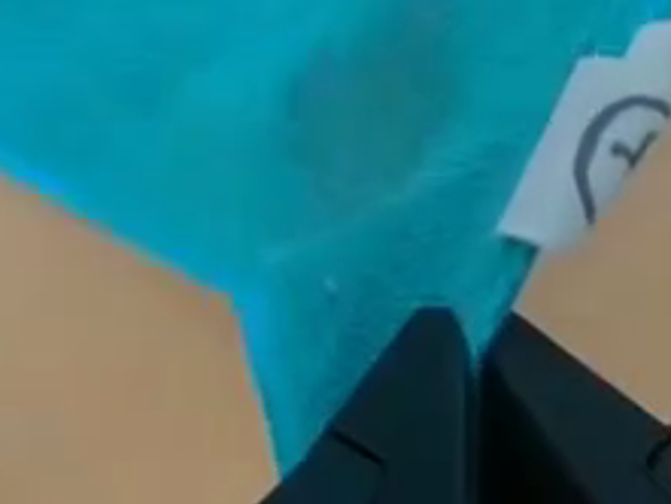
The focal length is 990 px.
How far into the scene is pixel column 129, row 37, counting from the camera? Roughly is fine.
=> I'd say 10 in.
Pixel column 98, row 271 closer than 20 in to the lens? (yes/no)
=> Yes.
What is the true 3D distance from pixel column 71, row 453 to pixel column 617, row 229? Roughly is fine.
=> Looks like 6 in.
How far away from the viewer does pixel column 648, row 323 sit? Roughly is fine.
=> The depth is 11 in.
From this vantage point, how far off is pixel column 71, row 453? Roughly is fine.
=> 11 in.
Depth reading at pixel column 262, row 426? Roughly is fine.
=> 11 in or so.
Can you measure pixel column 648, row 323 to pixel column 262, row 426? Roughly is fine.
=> Close to 4 in.
